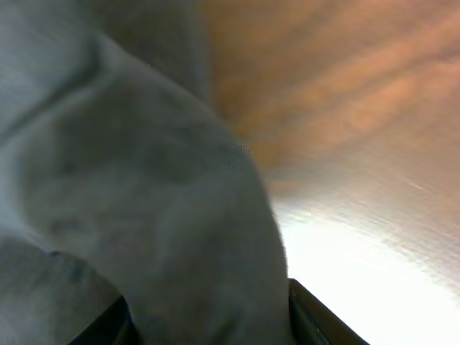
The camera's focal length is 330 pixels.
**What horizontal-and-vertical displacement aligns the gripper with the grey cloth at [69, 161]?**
The move is 6.5 cm left and 1.7 cm up.

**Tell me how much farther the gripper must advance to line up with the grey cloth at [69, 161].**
Around 6.2 cm forward.

